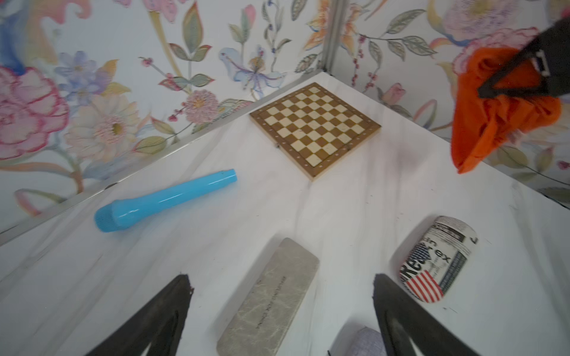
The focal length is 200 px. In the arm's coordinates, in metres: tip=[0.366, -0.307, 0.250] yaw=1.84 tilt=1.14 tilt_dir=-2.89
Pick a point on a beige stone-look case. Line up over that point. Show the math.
Beige stone-look case: pixel (271, 302)
Going straight down, the gripper lands at: (278, 321)
Error right in the picture ≈ -0.010 m
Error up in the picture ≈ 0.019 m
Picture right, in the arm's axes = (cos(yaw), sin(yaw)) = (cos(1.84), sin(1.84)) = (-0.266, 0.964)
Picture up, in the arm's axes = (-sin(yaw), cos(yaw)) = (-0.964, -0.266)
Move = error right × picture right + error up × picture up = -0.010 × (-0.266, 0.964) + 0.019 × (-0.964, -0.266) = (-0.016, -0.015) m
Target = tip + move = (0.366, -0.307) + (-0.016, -0.015) = (0.350, -0.322) m
Distance to move = √((-0.016)² + (-0.015)²) = 0.022 m
Lined up before the move (within 0.02 m)? 0.022 ≥ 0.02, so no
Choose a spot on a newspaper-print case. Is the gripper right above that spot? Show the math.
Newspaper-print case: pixel (438, 258)
Going straight down, the gripper lands at: (278, 321)
Error right in the picture ≈ 0.243 m
Error up in the picture ≈ 0.072 m
Picture right, in the arm's axes = (cos(yaw), sin(yaw)) = (cos(1.84), sin(1.84)) = (-0.266, 0.964)
Picture up, in the arm's axes = (-sin(yaw), cos(yaw)) = (-0.964, -0.266)
Move = error right × picture right + error up × picture up = 0.243 × (-0.266, 0.964) + 0.072 × (-0.964, -0.266) = (-0.134, 0.215) m
Target = tip + move = (0.366, -0.307) + (-0.134, 0.215) = (0.232, -0.092) m
Distance to move = √((-0.134)² + 0.215²) = 0.253 m
Lined up (within 0.02 m)? 0.253 ≥ 0.02, so no
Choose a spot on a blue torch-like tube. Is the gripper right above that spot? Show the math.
Blue torch-like tube: pixel (163, 200)
Going straight down, the gripper lands at: (278, 321)
Error right in the picture ≈ -0.201 m
Error up in the picture ≈ 0.162 m
Picture right, in the arm's axes = (cos(yaw), sin(yaw)) = (cos(1.84), sin(1.84)) = (-0.266, 0.964)
Picture up, in the arm's axes = (-sin(yaw), cos(yaw)) = (-0.964, -0.266)
Move = error right × picture right + error up × picture up = -0.201 × (-0.266, 0.964) + 0.162 × (-0.964, -0.266) = (-0.103, -0.237) m
Target = tip + move = (0.366, -0.307) + (-0.103, -0.237) = (0.263, -0.544) m
Distance to move = √((-0.103)² + (-0.237)²) = 0.258 m
Lined up (within 0.02 m)? 0.258 ≥ 0.02, so no
